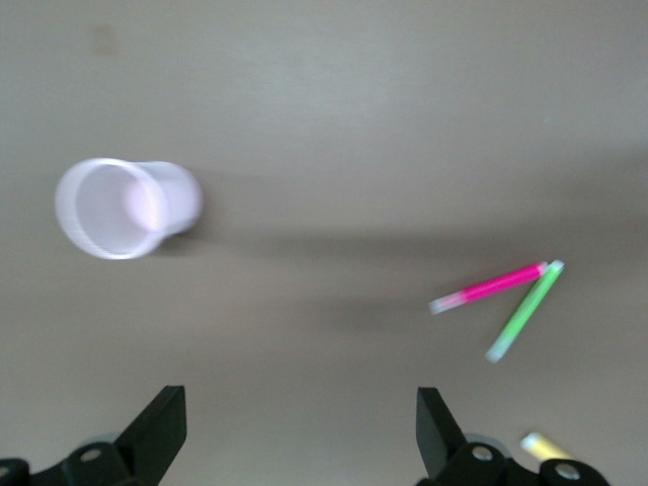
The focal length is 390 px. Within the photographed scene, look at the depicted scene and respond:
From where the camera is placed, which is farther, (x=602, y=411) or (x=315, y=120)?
(x=602, y=411)

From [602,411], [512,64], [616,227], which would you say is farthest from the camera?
[602,411]

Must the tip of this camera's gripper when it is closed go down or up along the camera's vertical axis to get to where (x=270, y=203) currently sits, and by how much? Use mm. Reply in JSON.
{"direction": "up", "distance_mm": 111}

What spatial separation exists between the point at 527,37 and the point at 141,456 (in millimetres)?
461

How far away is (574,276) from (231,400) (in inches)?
17.12

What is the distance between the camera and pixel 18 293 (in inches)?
18.52

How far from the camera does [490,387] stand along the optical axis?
476 mm

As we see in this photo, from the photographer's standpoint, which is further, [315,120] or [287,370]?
[287,370]

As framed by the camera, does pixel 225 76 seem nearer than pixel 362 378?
Yes

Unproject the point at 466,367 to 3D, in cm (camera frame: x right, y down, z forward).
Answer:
(16.8, 14.4, 47.1)

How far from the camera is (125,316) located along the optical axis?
0.472m

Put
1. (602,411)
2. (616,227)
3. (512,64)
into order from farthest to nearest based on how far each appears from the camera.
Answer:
(602,411), (616,227), (512,64)

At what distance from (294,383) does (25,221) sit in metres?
0.368

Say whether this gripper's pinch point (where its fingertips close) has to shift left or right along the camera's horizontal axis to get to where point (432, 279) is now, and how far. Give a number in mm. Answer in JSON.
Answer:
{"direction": "right", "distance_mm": 131}

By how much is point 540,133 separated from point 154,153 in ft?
1.356

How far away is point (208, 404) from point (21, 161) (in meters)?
0.357

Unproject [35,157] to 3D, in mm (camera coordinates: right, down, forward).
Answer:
(-324, -100, 433)

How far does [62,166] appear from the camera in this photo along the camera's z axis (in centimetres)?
43.4

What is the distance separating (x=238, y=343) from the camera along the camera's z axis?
0.474 meters

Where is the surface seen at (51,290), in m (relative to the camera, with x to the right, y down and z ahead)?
(-0.332, 0.051, 0.468)

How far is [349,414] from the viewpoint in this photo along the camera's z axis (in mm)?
491

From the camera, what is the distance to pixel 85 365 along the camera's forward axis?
1.604 feet

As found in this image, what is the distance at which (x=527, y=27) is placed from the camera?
1.266ft

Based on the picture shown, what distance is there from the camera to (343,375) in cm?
47.9

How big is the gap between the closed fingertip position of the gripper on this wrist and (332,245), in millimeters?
287

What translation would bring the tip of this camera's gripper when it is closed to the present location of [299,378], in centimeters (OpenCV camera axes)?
(-2.4, 9.9, 31.8)

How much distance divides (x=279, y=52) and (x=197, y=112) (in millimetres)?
107
